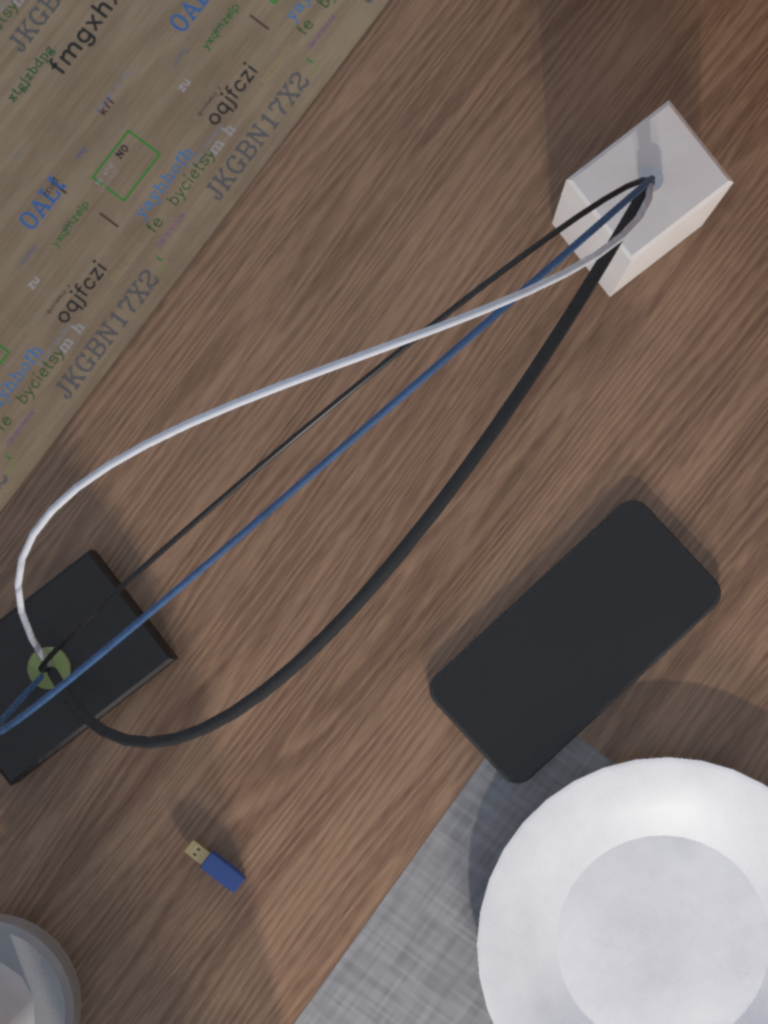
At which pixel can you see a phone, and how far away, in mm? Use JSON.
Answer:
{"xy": [575, 641], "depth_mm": 1307}

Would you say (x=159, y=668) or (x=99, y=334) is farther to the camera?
(x=99, y=334)

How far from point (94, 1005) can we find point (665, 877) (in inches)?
12.66

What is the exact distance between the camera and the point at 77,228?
2015mm

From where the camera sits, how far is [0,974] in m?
1.256

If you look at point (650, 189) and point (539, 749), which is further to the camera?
point (539, 749)

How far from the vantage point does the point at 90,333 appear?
6.600 ft

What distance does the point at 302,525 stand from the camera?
1.321 metres

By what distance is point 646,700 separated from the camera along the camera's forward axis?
1.313m

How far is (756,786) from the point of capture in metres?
1.286

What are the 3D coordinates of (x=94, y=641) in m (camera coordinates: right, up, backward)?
(-0.157, -0.070, -1.294)

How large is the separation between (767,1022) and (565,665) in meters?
0.222

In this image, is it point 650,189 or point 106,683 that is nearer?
point 650,189

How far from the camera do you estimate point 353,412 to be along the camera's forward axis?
4.338ft

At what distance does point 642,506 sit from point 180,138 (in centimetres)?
83.4

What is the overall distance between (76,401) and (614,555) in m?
0.809

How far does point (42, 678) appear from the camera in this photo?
1288 mm

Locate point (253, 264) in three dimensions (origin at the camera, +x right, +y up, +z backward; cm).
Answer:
(-7.3, 13.8, -132.6)
